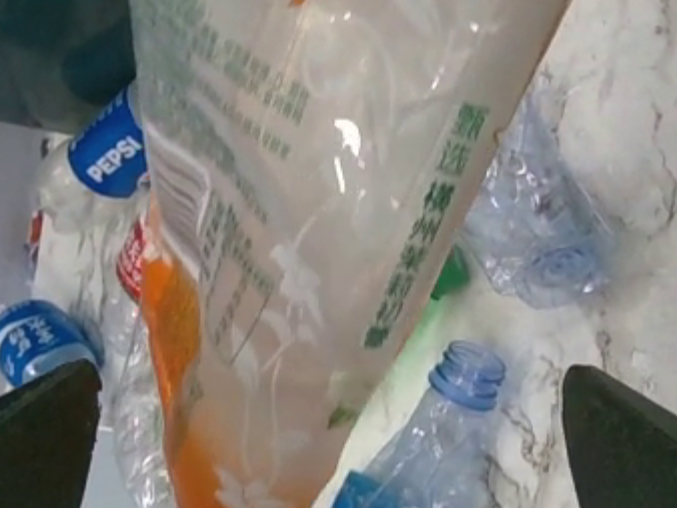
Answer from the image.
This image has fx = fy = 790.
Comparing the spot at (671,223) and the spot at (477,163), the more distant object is the spot at (671,223).
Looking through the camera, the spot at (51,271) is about 68.6 cm away.
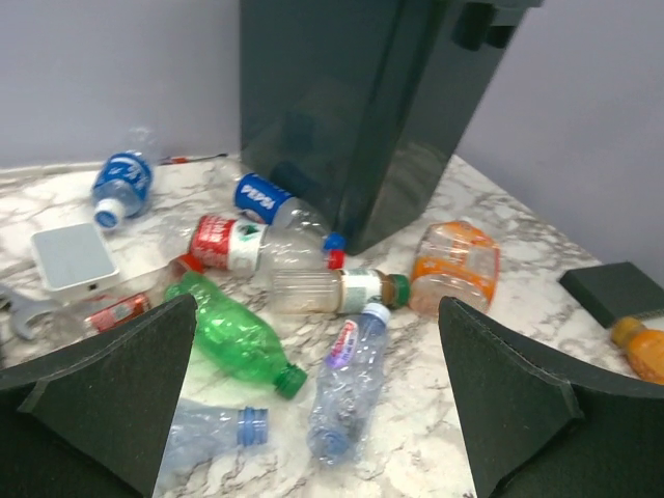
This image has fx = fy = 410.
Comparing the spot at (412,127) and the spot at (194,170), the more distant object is the spot at (194,170).
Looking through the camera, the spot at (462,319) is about 12.4 cm away.
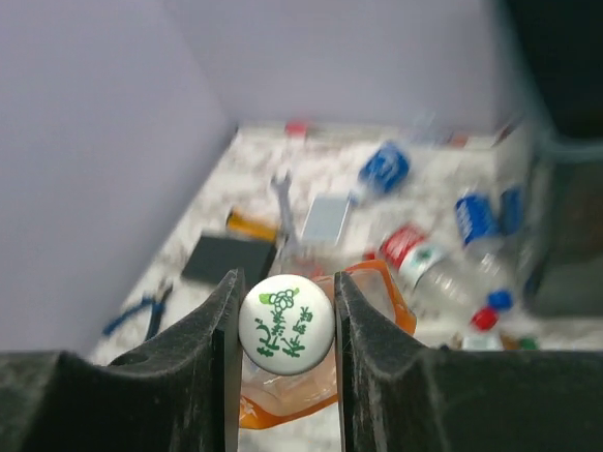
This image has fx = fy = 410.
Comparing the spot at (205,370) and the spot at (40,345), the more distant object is the spot at (40,345).
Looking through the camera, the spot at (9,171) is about 60.9 cm away.
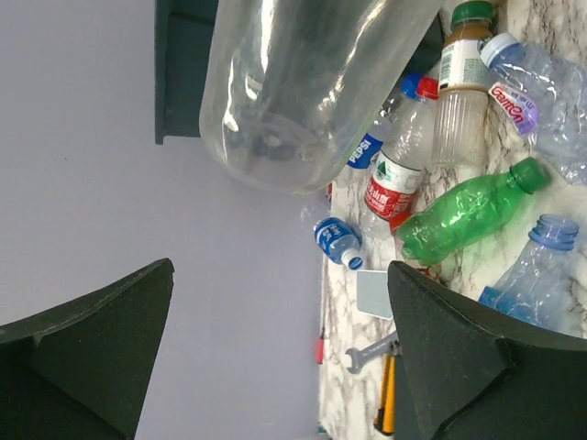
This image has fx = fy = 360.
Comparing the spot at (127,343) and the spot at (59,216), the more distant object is the spot at (59,216).
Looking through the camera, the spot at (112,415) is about 10.0 cm away.
